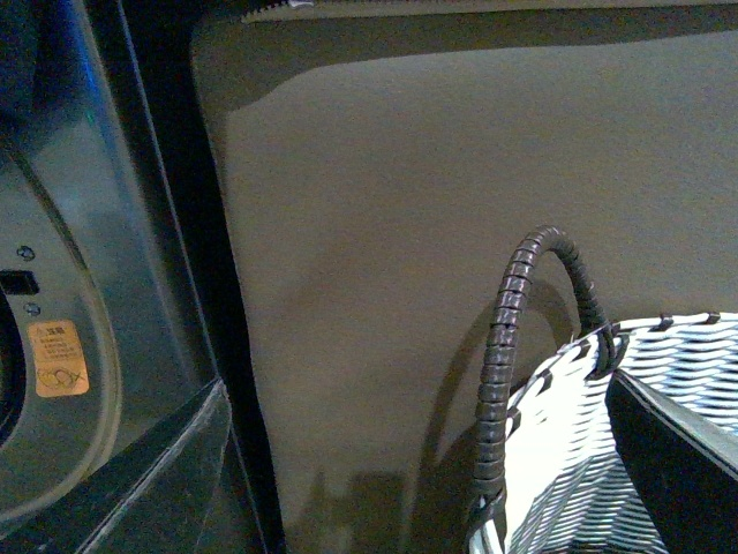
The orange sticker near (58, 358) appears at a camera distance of 0.29 m.
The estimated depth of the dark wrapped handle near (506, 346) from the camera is 0.17 m.
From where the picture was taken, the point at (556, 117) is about 0.24 m away.
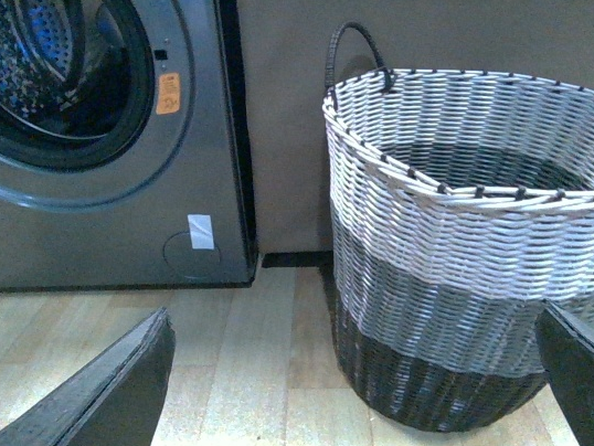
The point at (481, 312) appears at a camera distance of 0.46 m.
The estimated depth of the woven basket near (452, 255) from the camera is 0.44 m.
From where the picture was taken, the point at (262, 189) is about 0.83 m away.
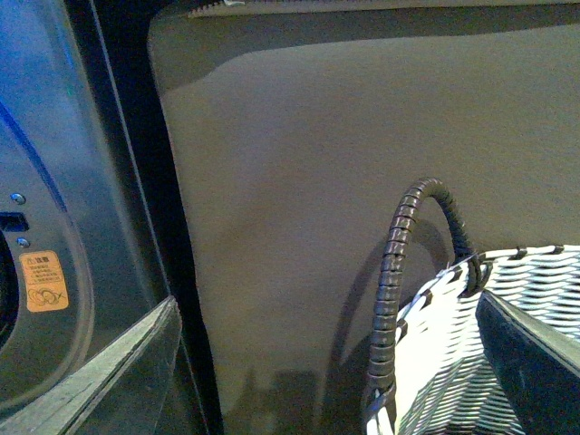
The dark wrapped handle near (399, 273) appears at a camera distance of 0.17 m.
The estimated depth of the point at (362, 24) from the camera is 0.22 m.
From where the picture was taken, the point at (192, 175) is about 0.26 m away.
